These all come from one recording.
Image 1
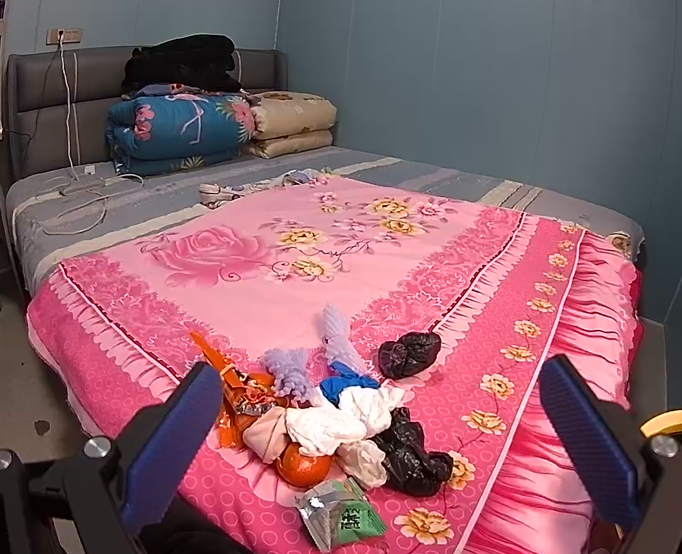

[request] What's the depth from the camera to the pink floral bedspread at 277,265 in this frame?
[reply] 84.5 centimeters
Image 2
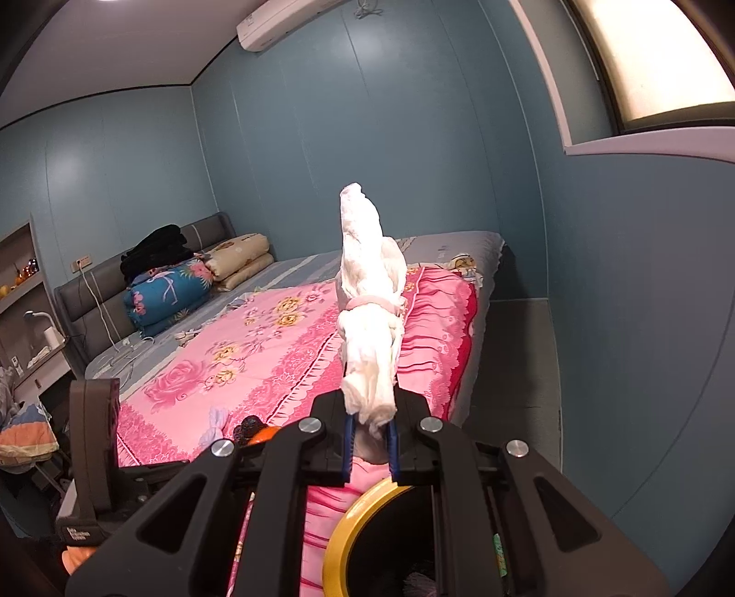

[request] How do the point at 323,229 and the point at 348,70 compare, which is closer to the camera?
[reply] The point at 348,70
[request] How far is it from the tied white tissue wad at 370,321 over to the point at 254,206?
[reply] 252.5 centimeters
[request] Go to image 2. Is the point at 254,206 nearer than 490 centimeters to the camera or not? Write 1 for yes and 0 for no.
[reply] 1
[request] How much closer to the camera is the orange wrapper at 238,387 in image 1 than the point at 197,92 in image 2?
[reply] 154.3 centimeters
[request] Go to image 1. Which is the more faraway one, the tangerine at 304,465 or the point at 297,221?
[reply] The point at 297,221
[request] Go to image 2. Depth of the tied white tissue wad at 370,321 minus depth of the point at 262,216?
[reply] -217.2 centimeters
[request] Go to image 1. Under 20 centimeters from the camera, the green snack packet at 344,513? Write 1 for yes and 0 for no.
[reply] 0
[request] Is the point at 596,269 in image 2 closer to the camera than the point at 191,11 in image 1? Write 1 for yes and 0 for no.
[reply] 1
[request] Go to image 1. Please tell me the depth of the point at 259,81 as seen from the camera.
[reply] 236.8 centimeters
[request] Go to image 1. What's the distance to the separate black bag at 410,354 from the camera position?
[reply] 51.9 centimeters
